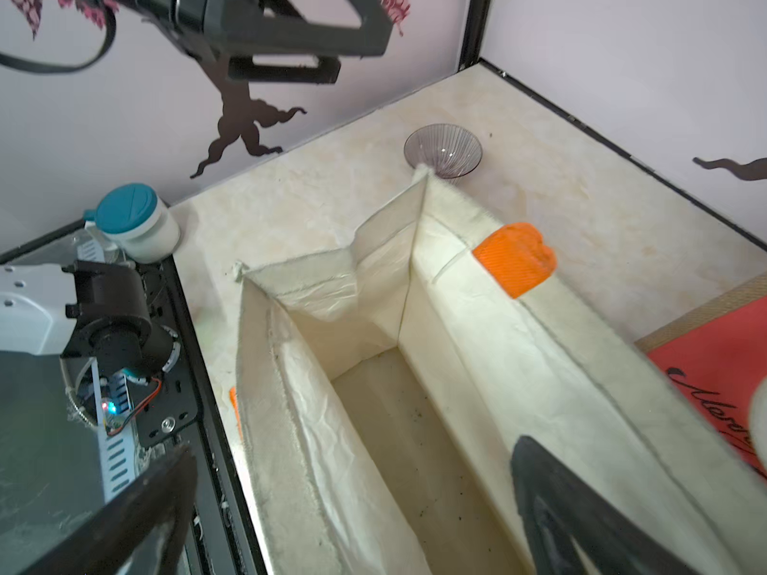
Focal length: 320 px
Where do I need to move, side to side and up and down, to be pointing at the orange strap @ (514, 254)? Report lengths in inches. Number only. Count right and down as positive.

[3.7, -0.5]

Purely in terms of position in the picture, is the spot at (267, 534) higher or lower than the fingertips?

lower

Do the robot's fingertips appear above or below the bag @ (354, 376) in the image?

below

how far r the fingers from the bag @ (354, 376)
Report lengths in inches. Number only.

11.7

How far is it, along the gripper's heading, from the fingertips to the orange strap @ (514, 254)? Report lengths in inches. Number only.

4.5

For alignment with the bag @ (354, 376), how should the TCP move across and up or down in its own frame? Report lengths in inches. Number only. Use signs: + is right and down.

[-0.1, 7.3]

